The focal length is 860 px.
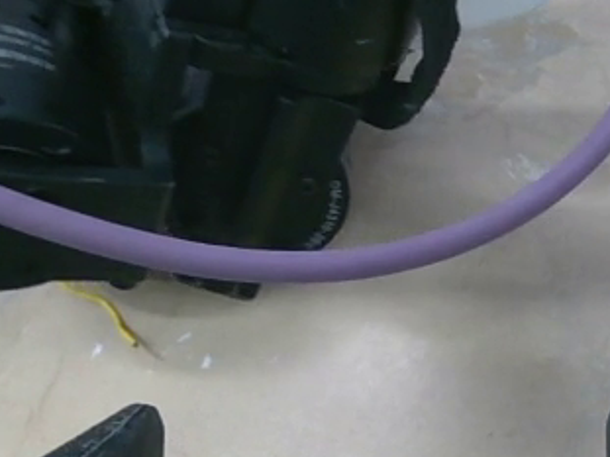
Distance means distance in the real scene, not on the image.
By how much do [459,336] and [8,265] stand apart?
0.212 metres

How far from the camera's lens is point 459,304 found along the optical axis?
38.1 cm

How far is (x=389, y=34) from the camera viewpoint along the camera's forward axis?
0.215 m

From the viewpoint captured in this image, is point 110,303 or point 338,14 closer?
point 338,14

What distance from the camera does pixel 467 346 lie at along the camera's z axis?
1.210 ft

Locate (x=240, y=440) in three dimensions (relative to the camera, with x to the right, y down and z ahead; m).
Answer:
(-0.030, 0.099, 0.395)

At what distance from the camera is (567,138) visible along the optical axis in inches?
15.83

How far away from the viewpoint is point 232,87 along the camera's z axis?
223mm

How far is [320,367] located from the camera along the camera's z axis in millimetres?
397

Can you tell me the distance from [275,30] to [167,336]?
265 mm

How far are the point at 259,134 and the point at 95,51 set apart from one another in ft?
0.158

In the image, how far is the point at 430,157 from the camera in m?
0.432

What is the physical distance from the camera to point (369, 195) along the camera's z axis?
437 millimetres

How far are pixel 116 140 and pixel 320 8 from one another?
0.059 metres

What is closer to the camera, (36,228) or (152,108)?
(36,228)

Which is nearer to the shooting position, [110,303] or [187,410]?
[187,410]

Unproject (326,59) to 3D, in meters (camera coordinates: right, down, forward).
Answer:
(0.006, -0.040, 0.215)
